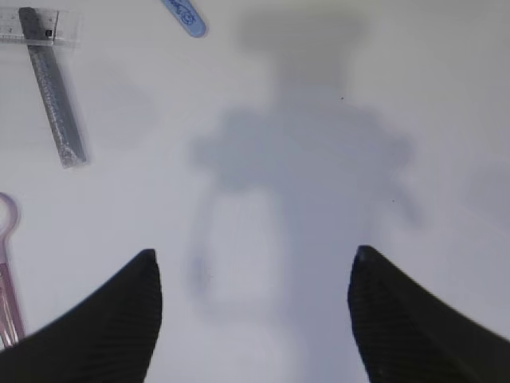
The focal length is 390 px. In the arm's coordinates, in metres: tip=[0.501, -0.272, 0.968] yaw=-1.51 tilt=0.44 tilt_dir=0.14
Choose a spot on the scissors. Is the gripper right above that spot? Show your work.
Scissors: at (11, 327)
Where the gripper would land: (256, 212)
Gap right in the picture ≈ -0.185 m
Gap up in the picture ≈ -0.086 m
Picture right, in the arm's axes = (cos(yaw), sin(yaw)) = (cos(-1.51), sin(-1.51)) = (0.061, -0.998)
Picture up, in the arm's axes = (-sin(yaw), cos(yaw)) = (0.998, 0.061)
Move = gap right * picture right + gap up * picture up = -0.185 * (0.061, -0.998) + (-0.086) * (0.998, 0.061) = (-0.097, 0.179) m
New position = tip + move = (0.501, -0.272) + (-0.097, 0.179) = (0.404, -0.093) m
Length of the move = sqrt((-0.097)^2 + 0.179^2) = 0.204 m
Lined up (within 0.02 m)? 0.204 >= 0.02, so no
